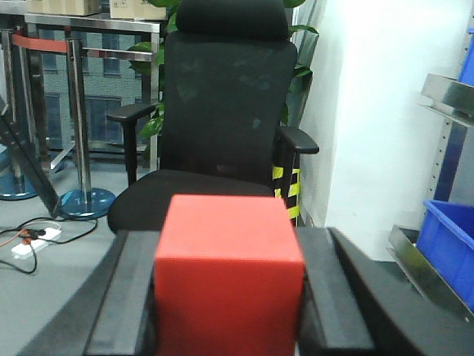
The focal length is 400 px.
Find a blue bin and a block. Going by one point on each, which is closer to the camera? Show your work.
Blue bin: at (451, 242), depth ~ 117.1 cm
Block: at (229, 270), depth ~ 7.8 cm
Comparison: 7.8 < 117.1
Answer: block
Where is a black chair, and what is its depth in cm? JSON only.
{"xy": [226, 102], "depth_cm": 147.3}
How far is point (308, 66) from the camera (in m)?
1.960
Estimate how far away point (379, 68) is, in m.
1.408
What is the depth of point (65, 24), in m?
1.882
